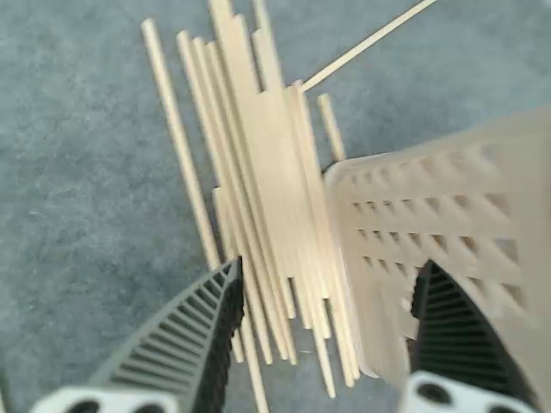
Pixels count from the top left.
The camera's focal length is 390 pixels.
(1) Using depth, how far is the spot at (151, 344) from the spot at (95, 197), in cm? Answer in JSON.
Solution: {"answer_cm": 12.6}
(2) How much distance separates the camera from the spot at (161, 152), in cm? Answer in JSON.
Solution: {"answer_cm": 21.0}
(3) I want to know how far the spot at (375, 387) is from the camera. (Unit: cm) Answer in JSON.
Solution: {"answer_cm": 26.1}
(4) Depth of the spot at (422, 99) from the viewer, in cm? Answer in JSON.
Solution: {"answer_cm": 30.9}
